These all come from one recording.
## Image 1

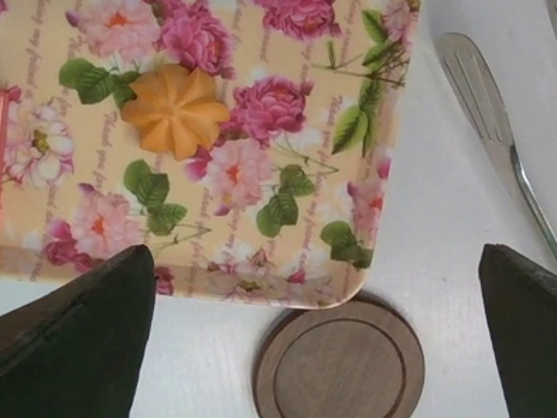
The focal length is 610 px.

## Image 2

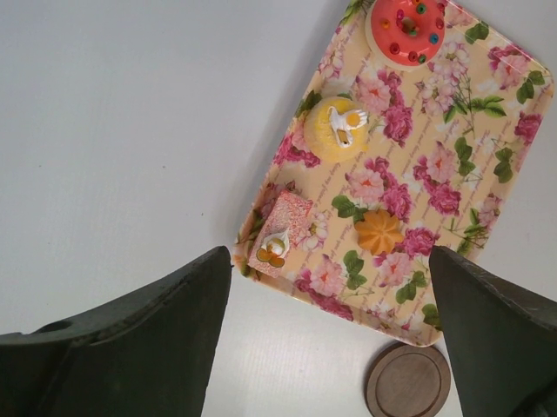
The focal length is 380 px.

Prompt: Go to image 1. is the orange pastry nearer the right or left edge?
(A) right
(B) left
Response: (B) left

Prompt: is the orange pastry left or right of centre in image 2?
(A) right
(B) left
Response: (A) right

